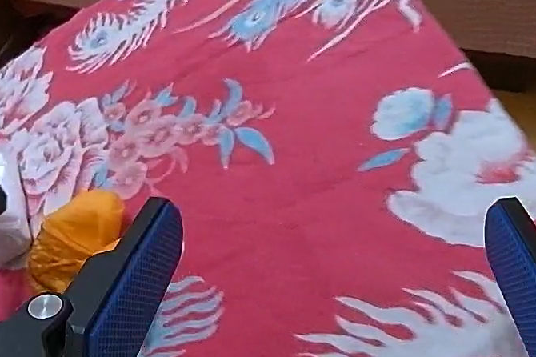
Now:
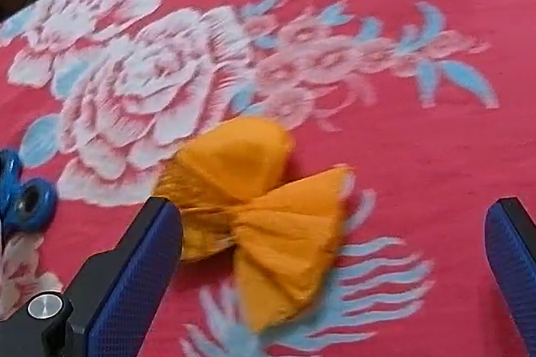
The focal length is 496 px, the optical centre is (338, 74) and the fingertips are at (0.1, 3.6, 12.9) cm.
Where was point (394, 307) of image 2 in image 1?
[198, 331]
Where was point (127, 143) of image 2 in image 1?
[26, 218]
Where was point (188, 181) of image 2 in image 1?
[51, 243]
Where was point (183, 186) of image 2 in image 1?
[48, 247]
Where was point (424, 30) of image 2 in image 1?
[227, 103]
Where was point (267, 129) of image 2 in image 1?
[103, 198]
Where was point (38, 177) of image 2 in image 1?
out of view
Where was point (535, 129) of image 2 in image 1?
[305, 178]
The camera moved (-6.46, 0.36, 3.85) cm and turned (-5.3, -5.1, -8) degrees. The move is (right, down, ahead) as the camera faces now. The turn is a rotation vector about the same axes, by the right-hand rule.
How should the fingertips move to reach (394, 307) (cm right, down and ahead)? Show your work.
Match in image 1: (198, 331)
Lens distortion: too large to triangulate
Estimated depth ≈ 13.3 cm
Right of the camera ≈ 1.6 cm
Down from the camera ≈ 6.8 cm
Offset = (right, down, depth) - fingertips = (1.6, 6.8, 13.3) - (0.1, 3.6, 12.9) = (1.5, 3.2, 0.4) cm
Between the fingers? no
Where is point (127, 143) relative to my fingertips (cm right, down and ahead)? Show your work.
Match in image 1: (26, 218)
Lens distortion: too large to triangulate
Estimated depth ≈ 20.9 cm
Right of the camera ≈ -9.6 cm
Down from the camera ≈ 3.1 cm
Offset = (right, down, depth) - fingertips = (-9.6, 3.1, 20.9) - (0.1, 3.6, 12.9) = (-9.7, -0.5, 8.0) cm
Between the fingers? no
